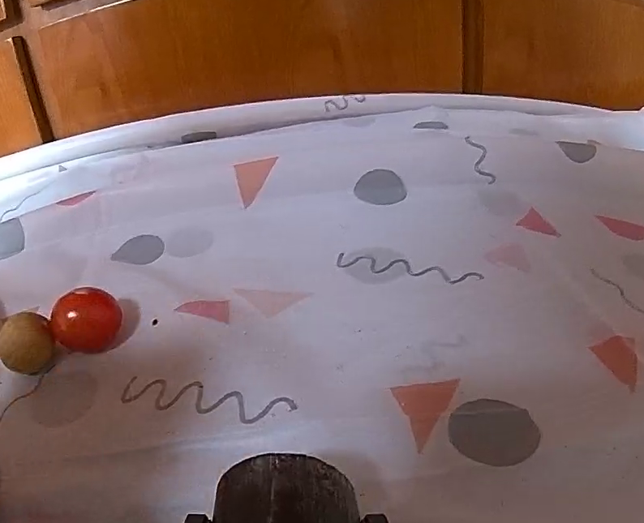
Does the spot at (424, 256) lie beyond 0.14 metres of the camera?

yes

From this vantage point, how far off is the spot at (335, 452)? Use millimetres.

about 139 millimetres

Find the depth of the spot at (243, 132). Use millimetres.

about 414 millimetres

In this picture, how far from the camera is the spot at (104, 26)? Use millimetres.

about 372 millimetres

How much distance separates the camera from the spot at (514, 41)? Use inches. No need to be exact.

about 16 inches

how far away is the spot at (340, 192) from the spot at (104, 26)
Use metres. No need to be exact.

about 0.27 metres

